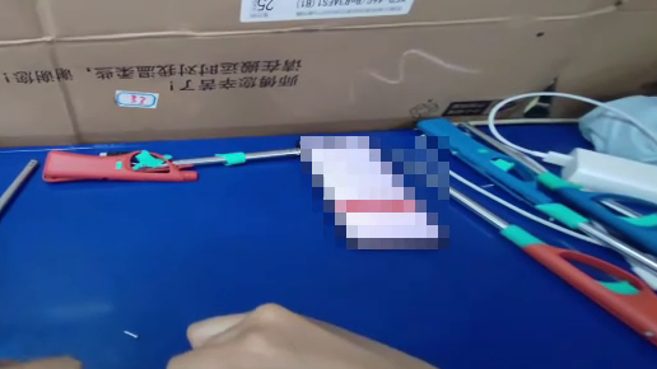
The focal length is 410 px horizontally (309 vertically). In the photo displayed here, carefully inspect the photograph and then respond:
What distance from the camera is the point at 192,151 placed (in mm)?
425

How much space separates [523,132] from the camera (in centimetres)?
61.8

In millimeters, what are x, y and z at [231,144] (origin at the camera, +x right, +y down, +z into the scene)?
(-99, -53, 455)

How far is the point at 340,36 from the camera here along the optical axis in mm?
376

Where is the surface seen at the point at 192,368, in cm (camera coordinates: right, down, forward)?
(-6.0, 10.6, 20.0)

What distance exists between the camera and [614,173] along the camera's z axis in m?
0.505

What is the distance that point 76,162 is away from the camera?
35.2cm

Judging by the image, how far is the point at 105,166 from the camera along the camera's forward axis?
361mm

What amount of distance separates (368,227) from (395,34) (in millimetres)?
228

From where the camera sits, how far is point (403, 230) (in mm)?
407

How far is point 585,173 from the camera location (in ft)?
1.637

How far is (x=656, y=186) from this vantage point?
50.4 cm

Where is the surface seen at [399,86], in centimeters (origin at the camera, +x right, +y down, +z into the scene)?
(7.3, -13.4, 47.0)
